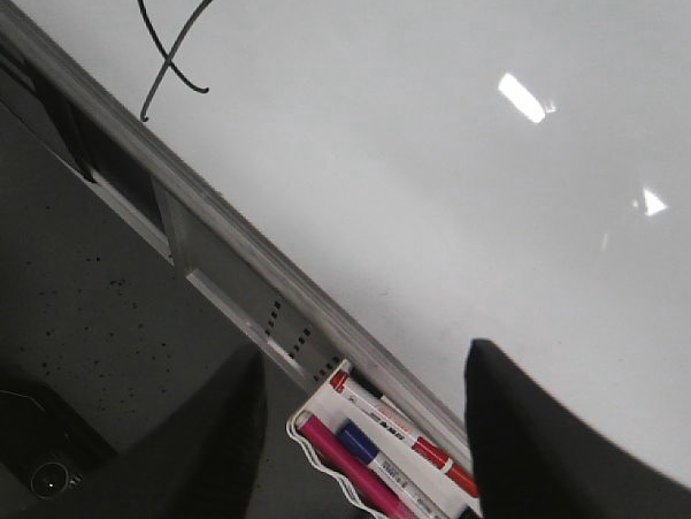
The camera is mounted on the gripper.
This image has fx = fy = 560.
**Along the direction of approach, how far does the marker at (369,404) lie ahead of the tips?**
26.3 centimeters

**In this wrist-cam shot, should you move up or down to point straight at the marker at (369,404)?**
down

